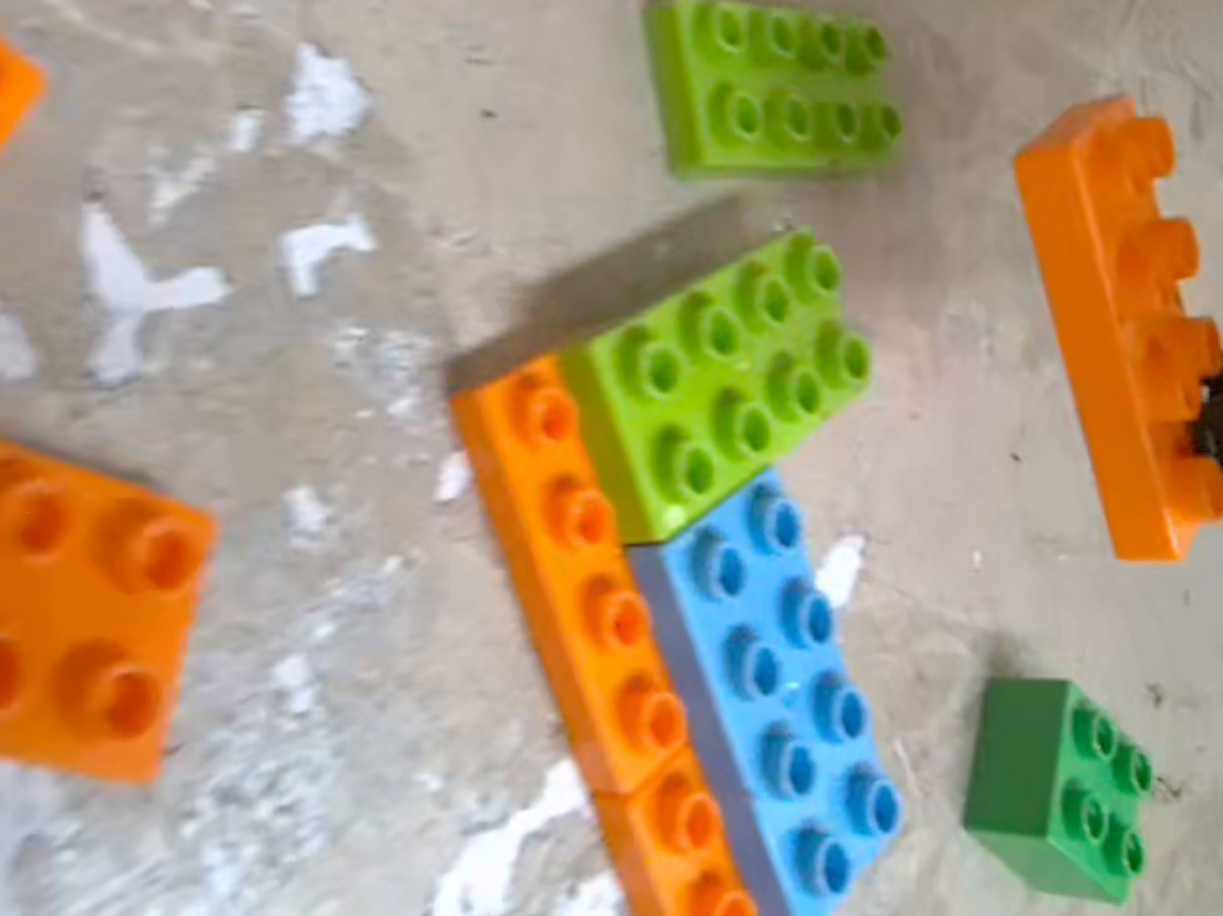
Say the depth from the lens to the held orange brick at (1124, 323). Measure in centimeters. 19.7 cm
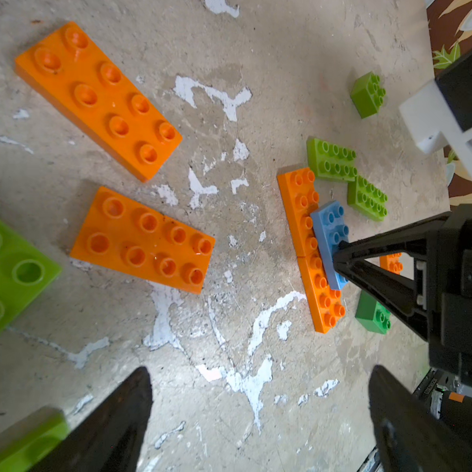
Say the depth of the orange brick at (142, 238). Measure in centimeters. 12.9 cm
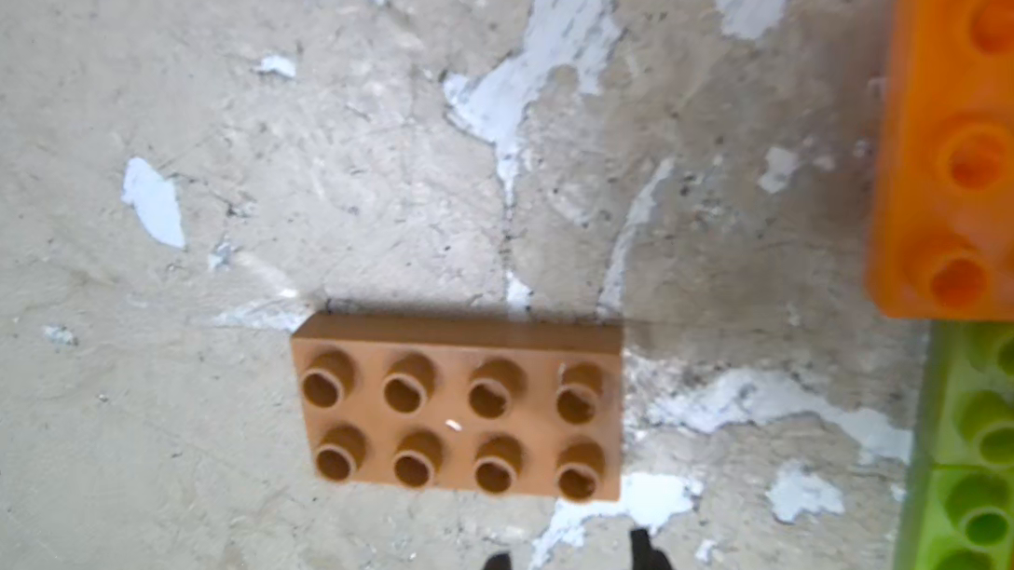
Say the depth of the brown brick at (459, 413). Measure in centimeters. 12.1 cm
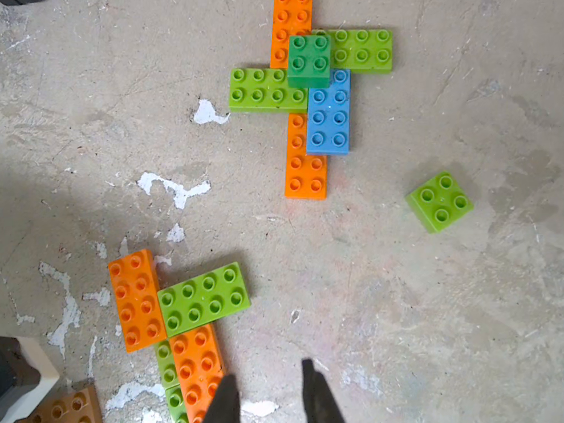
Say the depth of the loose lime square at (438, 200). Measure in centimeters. 27.6 cm
